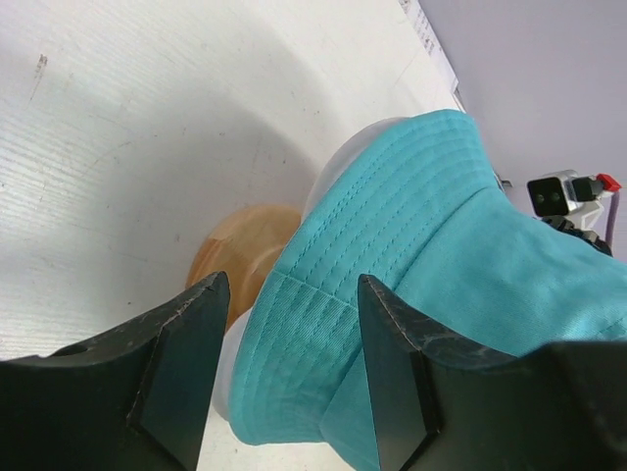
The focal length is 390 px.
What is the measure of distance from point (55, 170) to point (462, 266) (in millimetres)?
219

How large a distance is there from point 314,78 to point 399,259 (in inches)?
9.54

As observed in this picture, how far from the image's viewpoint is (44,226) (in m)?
0.207

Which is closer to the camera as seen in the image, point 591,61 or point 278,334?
point 278,334

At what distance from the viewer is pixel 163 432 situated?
8.5 cm

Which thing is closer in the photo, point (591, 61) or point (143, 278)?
point (143, 278)

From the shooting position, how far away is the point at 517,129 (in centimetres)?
72.0

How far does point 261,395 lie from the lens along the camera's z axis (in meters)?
0.177

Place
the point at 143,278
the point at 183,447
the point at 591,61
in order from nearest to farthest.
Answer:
the point at 183,447 → the point at 143,278 → the point at 591,61

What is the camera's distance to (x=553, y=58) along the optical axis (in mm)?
544

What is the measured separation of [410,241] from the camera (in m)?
0.184

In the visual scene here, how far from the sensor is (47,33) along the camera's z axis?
0.200 meters

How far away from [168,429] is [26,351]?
16.8cm

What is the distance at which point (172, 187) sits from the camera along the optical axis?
261 millimetres

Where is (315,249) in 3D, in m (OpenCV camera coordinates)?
(0.004, 0.005, 0.168)

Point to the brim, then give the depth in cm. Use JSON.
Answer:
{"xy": [294, 334], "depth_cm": 17.0}

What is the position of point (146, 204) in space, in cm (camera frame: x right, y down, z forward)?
(-10.3, -2.2, 24.8)

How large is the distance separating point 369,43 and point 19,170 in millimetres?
363
